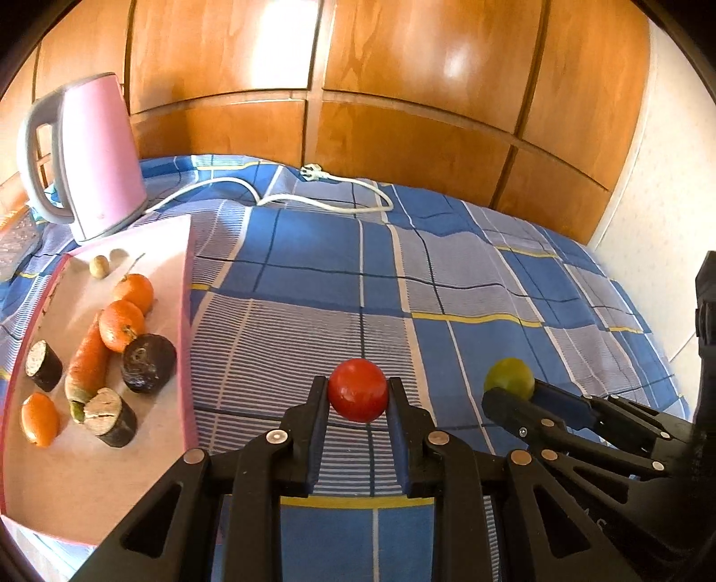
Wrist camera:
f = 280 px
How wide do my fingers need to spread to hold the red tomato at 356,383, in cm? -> 2.4cm
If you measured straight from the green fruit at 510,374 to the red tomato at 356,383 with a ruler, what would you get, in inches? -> 3.7in
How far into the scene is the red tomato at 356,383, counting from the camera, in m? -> 0.106m
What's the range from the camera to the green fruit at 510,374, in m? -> 0.137m
